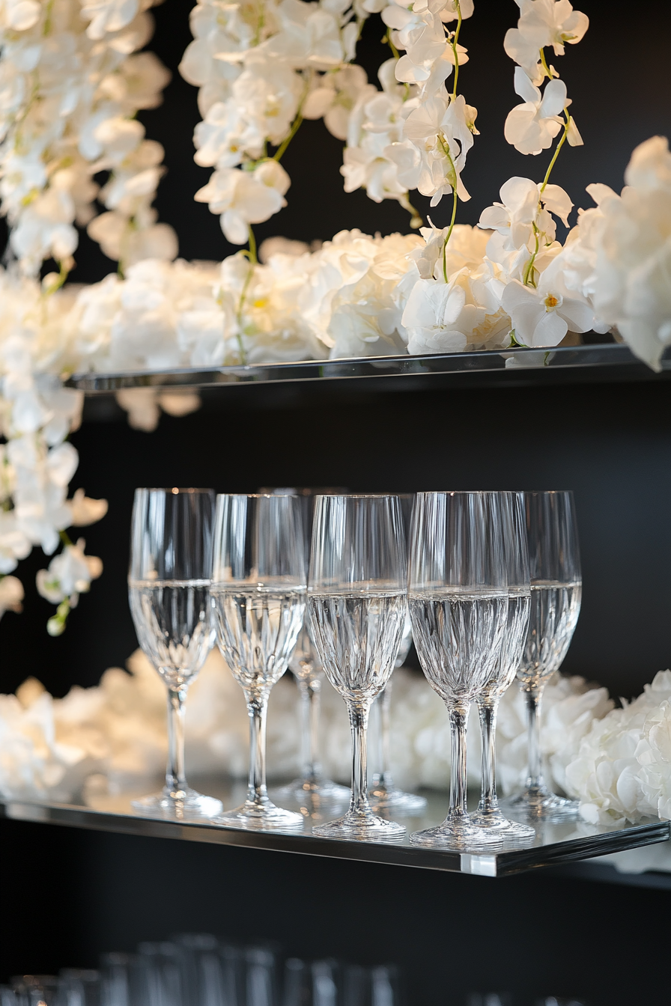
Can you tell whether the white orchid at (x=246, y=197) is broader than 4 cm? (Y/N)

Y.

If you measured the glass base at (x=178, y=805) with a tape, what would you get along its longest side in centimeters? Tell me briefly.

It comes to about 6.0 cm.

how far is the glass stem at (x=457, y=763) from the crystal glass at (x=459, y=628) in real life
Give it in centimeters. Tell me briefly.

Estimated: 9.1 cm.

